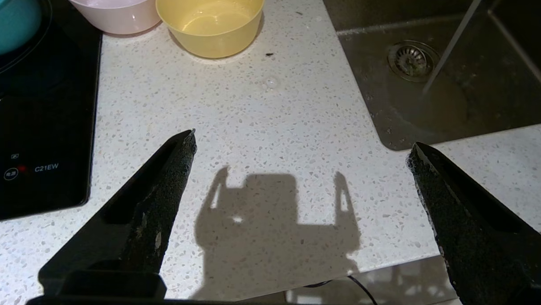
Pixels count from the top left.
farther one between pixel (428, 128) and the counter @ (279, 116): Pixel (428, 128).
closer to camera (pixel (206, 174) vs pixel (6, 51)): Pixel (206, 174).
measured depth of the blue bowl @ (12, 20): 12.5 in.
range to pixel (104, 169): 11.5 in.
